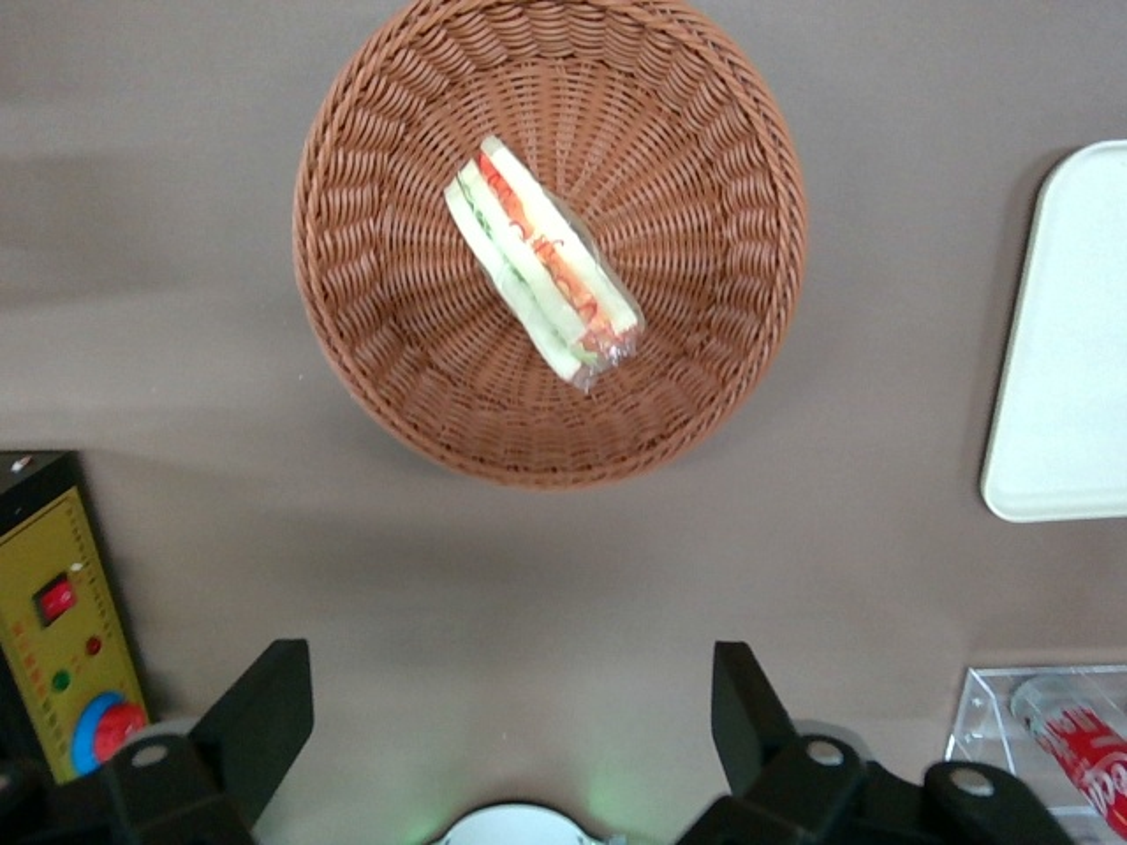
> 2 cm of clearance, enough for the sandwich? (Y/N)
N
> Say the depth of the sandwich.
Estimated at 35.2 cm.
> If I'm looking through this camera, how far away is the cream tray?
Close to 47.2 cm.
